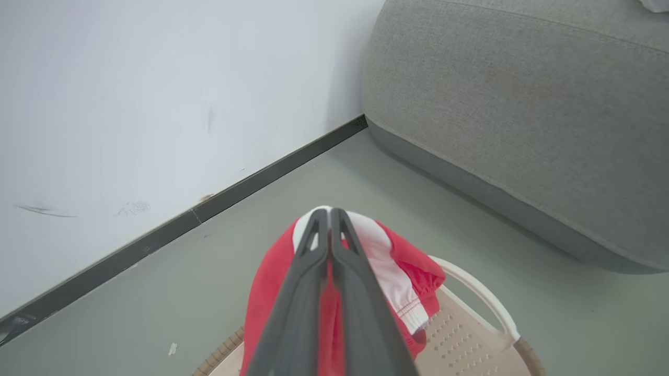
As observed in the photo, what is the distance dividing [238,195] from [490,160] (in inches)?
18.19

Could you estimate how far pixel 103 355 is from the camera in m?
0.350

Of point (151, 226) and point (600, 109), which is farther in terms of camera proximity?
point (151, 226)

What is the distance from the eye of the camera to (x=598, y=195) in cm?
28.7

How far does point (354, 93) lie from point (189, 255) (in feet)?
1.567

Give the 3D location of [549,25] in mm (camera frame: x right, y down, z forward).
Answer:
(237, -172, 267)

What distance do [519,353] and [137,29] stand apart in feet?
1.693

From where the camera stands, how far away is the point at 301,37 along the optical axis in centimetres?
43.6

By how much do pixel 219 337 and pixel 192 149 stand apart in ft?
0.960

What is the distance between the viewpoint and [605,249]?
1.044 feet

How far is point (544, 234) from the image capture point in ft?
1.302

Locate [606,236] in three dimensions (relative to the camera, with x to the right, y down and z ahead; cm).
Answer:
(34.2, 6.7, 30.3)

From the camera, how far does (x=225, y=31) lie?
1.170 feet

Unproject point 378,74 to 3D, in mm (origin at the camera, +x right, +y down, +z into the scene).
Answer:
(83, -193, 457)

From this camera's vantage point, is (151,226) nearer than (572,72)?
No

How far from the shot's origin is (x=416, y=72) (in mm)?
395

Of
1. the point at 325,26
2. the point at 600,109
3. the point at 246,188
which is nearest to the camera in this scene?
the point at 600,109

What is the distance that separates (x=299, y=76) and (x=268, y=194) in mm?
246

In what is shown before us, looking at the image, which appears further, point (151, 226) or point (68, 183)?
point (151, 226)

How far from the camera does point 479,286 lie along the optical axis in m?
0.226

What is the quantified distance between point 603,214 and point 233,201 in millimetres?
584

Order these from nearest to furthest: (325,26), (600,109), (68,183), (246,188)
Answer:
(600,109)
(68,183)
(325,26)
(246,188)

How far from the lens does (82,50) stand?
0.893 ft
